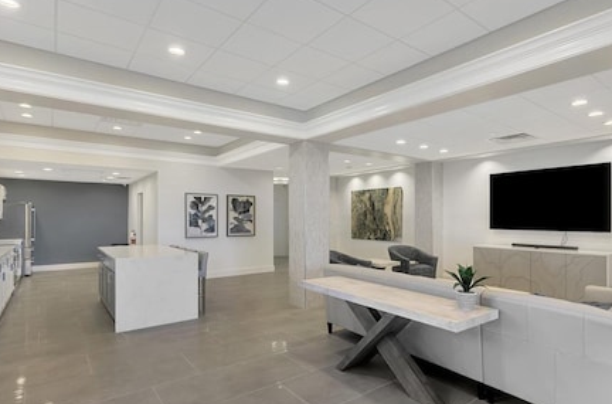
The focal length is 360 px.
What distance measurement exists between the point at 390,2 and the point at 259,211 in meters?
7.10

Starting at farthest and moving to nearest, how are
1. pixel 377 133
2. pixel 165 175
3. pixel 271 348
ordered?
pixel 165 175 > pixel 377 133 > pixel 271 348

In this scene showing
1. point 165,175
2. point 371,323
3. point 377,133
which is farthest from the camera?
point 165,175

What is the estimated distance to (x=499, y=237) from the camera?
7.14 m

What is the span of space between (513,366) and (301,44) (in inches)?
119

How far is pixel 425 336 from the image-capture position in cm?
287

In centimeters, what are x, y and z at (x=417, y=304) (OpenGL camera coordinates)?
(81, -73, -249)

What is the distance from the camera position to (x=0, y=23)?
3051 millimetres

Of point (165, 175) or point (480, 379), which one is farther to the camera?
point (165, 175)

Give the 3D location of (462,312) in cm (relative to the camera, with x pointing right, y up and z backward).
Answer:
(103, -72, -225)

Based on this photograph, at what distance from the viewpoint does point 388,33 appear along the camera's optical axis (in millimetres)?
2984

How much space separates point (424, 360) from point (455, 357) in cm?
44

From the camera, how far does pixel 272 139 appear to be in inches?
209

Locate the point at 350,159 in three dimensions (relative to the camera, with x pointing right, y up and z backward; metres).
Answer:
(1.08, 0.98, -8.26)

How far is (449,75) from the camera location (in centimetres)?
331

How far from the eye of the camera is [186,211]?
8.14 m

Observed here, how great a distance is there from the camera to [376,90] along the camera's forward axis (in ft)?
13.5

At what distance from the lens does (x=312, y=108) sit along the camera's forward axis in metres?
5.11

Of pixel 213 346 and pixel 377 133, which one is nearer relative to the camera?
pixel 213 346

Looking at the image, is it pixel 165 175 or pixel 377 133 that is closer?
pixel 377 133

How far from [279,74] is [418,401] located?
3.33m

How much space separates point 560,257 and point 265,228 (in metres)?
6.38

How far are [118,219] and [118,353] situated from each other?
313 inches
